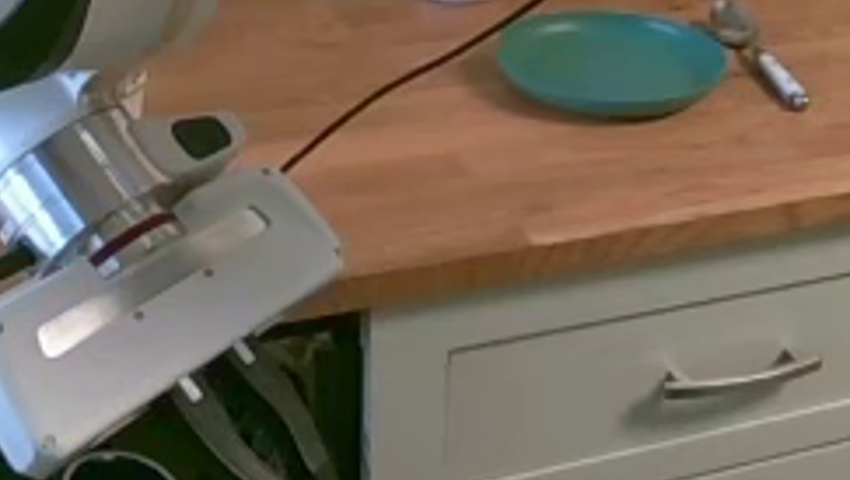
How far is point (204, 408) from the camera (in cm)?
64.7
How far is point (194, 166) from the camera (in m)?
0.687
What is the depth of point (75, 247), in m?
0.654
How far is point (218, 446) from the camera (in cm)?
65.5
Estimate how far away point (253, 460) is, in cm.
64.4
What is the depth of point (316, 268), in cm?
70.7
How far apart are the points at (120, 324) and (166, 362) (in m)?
0.027
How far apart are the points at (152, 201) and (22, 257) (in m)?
0.066
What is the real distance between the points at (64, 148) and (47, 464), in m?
0.142
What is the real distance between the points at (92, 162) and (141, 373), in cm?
10.0
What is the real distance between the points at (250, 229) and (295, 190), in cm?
3.4
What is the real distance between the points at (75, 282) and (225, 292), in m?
0.075
